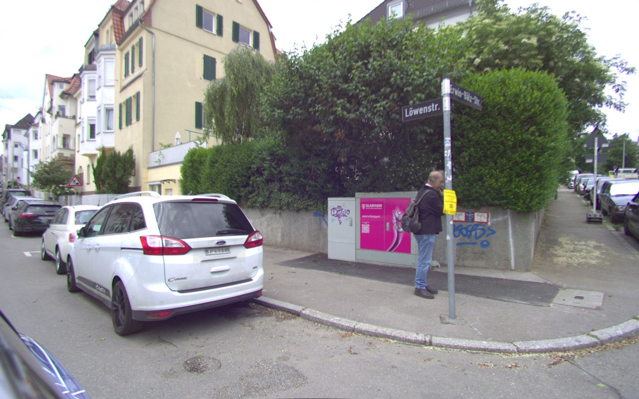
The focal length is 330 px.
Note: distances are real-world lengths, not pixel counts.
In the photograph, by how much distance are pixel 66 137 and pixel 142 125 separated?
24130 mm

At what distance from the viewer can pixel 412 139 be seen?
651 centimetres

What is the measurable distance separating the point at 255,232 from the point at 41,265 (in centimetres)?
679

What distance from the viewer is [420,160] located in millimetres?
6523

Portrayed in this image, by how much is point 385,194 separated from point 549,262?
339 cm

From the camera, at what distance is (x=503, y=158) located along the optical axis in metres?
6.01

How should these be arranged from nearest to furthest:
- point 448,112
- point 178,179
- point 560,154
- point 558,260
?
point 448,112 → point 560,154 → point 558,260 → point 178,179

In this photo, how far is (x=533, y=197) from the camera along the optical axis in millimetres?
5795

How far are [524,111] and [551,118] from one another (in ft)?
1.40

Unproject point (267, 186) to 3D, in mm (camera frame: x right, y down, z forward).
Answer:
(-1471, -379, 10369)

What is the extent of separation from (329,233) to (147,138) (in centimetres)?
1596

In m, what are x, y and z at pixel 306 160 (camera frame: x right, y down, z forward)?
(-0.22, -0.96, 8.57)

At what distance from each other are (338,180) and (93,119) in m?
27.5

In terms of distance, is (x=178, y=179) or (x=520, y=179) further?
(x=178, y=179)

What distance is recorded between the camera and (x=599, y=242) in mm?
8446

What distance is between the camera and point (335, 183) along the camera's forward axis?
8218 millimetres

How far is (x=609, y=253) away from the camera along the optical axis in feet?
23.9

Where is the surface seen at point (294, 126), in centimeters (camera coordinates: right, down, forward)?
(-46, -160, 764)

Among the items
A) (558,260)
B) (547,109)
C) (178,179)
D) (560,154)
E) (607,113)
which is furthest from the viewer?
(178,179)

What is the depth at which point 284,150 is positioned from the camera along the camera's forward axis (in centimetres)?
931

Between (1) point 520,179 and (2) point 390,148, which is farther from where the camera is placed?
(2) point 390,148

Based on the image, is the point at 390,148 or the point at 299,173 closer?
the point at 390,148

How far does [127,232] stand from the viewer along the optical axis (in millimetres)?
3892
